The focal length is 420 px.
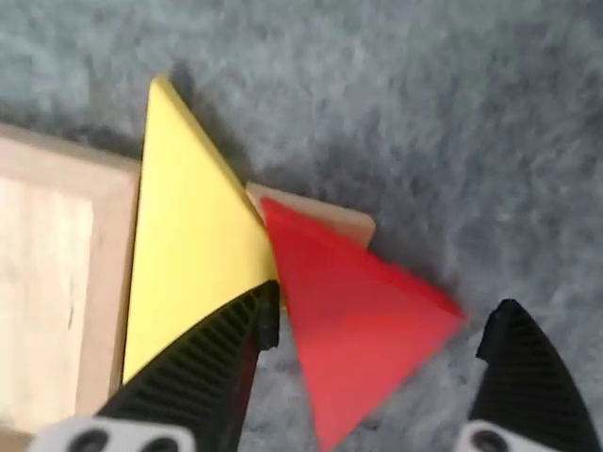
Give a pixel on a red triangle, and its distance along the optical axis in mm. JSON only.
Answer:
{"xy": [350, 320], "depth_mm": 115}

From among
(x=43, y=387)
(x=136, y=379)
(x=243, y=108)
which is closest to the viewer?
(x=136, y=379)

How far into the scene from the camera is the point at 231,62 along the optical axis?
4.06 inches

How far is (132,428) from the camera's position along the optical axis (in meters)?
0.07

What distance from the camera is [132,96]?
10.6 centimetres

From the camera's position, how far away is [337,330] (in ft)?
0.38

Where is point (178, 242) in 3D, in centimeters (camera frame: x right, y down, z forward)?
(-3.6, 0.4, 11.6)

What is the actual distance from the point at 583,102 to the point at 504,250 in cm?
4.3

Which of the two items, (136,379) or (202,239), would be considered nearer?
(136,379)

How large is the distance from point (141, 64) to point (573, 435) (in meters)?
0.12

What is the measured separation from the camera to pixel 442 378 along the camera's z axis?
140 millimetres

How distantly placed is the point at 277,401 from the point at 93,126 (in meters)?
0.10

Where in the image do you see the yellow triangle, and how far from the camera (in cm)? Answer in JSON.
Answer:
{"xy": [188, 246], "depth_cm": 11.7}

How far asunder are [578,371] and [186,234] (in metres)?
0.13

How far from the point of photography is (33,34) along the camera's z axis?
101 mm

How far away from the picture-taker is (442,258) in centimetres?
12.3

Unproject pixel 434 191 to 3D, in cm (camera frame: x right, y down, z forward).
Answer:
(3.4, -0.9, 11.5)

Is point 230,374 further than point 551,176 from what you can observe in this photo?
No

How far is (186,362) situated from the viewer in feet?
0.30
